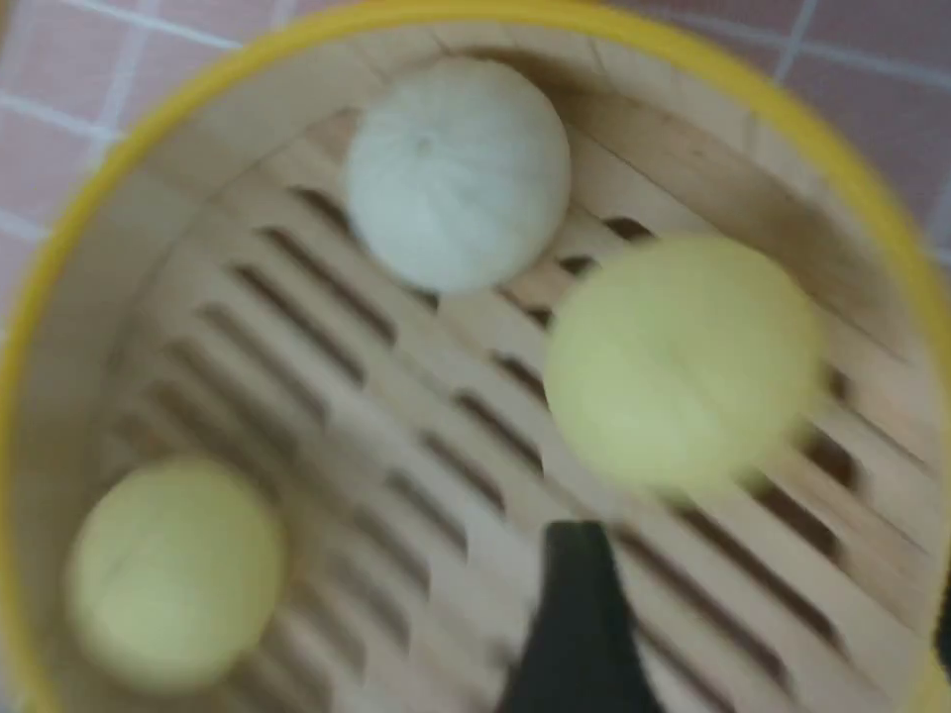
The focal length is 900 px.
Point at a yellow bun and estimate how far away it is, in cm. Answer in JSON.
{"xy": [680, 361], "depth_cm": 18.1}
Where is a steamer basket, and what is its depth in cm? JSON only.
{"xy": [54, 298], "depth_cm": 23.9}
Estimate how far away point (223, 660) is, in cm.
22.6
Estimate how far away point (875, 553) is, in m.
0.198
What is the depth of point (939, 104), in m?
0.227
